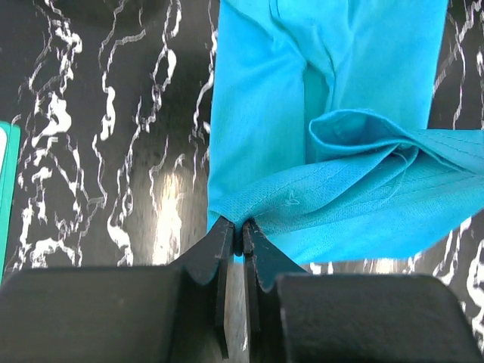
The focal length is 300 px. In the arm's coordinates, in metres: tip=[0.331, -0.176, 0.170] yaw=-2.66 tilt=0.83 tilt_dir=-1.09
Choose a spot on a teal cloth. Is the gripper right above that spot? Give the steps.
Teal cloth: at (389, 172)
Spot straight below the gripper: (239, 222)
Offset right in the picture ~ 0.084 m
Offset up in the picture ~ 0.027 m
Picture right, in the arm's axes = (cos(yaw), sin(yaw)) = (cos(-2.66), sin(-2.66)) = (-0.886, -0.463)
Picture up, in the arm's axes = (-sin(yaw), cos(yaw)) = (0.463, -0.886)
Move = offset right * picture right + offset up * picture up = 0.084 * (-0.886, -0.463) + 0.027 * (0.463, -0.886) = (-0.062, -0.063) m
New position = tip + move = (0.331, -0.176) + (-0.062, -0.063) = (0.269, -0.239) m
Distance to move = sqrt((-0.062)**2 + (-0.063)**2) = 0.088 m
Lined up (within 0.02 m)? 0.088 >= 0.02, so no
